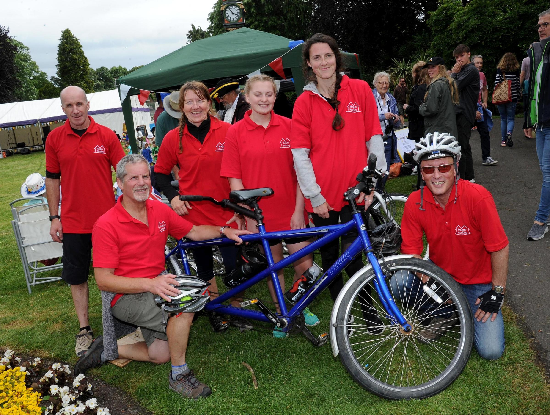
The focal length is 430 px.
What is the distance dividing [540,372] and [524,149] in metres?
7.57

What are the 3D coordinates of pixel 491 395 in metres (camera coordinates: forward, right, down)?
(2.51, 1.27, 1.10)

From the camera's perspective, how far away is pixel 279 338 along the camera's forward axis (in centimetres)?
346

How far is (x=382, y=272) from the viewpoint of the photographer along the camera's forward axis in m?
2.59

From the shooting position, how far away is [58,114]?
28.6 meters

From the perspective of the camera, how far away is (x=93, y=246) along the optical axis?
9.28 feet

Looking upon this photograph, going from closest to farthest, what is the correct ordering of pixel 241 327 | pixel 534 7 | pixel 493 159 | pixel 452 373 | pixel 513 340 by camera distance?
pixel 452 373
pixel 513 340
pixel 241 327
pixel 493 159
pixel 534 7

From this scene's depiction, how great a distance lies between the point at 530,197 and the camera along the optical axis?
6023 millimetres

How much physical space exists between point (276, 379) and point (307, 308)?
0.97 m

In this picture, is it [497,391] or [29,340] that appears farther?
[29,340]

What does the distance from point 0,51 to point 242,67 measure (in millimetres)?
42655

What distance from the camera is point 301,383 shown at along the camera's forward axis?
287 cm

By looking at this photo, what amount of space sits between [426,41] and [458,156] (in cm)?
2099

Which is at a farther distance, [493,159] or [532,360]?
[493,159]

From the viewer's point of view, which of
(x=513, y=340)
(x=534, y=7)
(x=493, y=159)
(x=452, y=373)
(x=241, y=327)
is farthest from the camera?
(x=534, y=7)

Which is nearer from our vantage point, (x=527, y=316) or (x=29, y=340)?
(x=527, y=316)

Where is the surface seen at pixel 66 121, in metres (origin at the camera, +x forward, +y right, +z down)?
(3.61, -1.75, -0.72)

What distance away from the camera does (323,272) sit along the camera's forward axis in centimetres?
312

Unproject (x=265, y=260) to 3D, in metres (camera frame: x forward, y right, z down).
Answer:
(3.08, -0.07, 0.38)

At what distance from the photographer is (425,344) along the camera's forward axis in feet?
10.1

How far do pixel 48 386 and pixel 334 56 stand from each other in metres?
2.90

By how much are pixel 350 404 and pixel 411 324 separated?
61cm

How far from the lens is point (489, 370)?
2719mm
